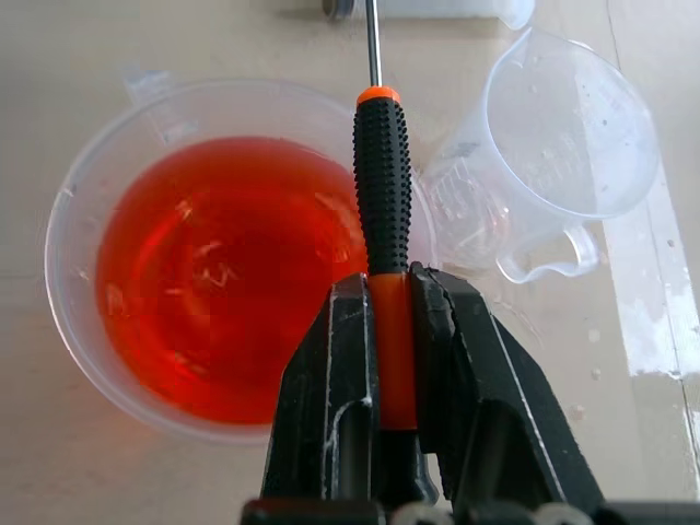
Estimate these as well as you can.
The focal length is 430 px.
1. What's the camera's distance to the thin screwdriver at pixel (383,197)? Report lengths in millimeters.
93 mm
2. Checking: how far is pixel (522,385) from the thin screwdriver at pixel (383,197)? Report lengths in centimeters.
4.8 cm
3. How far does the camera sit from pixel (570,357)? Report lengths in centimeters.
21.2 cm
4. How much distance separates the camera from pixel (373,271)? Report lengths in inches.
3.5 in
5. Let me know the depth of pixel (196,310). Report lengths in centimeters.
15.3 cm
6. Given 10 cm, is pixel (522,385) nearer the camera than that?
Yes
